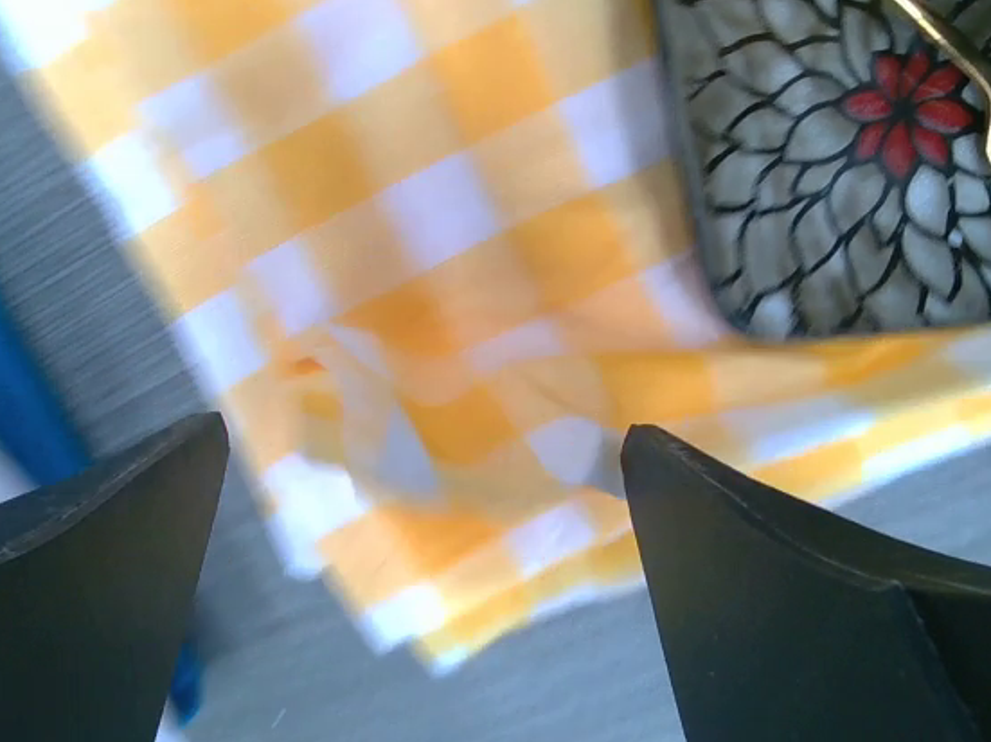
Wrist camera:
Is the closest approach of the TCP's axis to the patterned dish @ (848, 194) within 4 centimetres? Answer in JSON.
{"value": false}
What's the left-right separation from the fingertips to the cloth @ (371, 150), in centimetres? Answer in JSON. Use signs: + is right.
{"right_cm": -1.3}
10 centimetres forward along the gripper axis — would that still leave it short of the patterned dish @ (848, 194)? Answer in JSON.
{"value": false}
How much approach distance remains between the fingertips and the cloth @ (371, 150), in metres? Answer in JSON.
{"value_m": 0.075}
